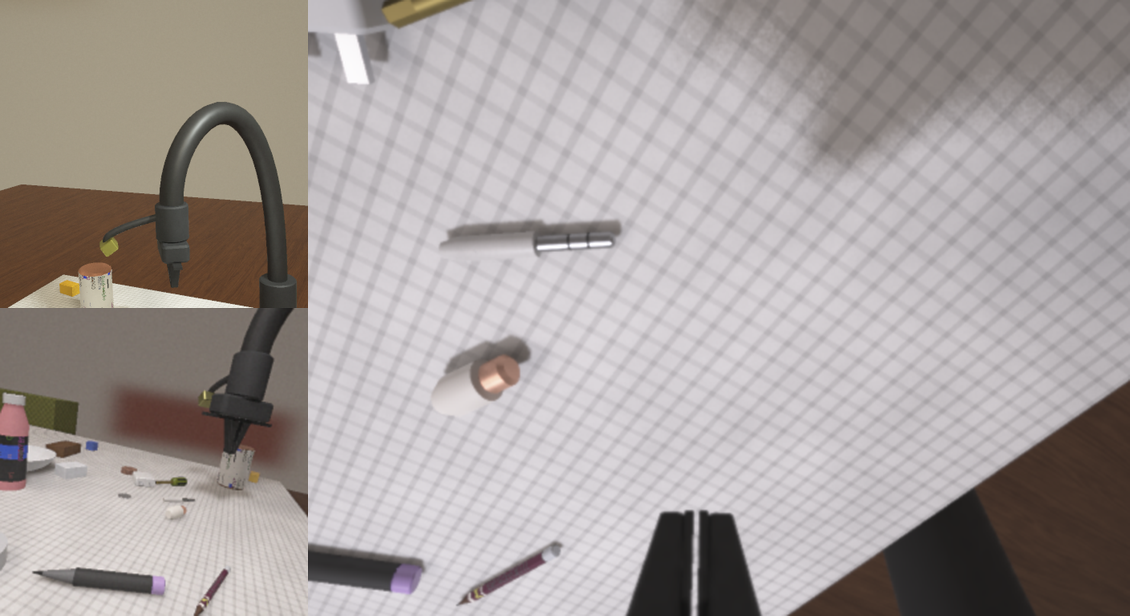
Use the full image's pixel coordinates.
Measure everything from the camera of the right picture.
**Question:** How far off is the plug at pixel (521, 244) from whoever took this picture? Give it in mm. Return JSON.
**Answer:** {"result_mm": 202}

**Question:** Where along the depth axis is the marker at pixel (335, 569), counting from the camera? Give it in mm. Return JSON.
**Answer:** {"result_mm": 314}

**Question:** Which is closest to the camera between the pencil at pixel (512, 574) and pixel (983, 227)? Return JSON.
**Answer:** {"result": "pixel (983, 227)"}

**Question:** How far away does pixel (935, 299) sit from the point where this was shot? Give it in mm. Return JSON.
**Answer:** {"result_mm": 227}

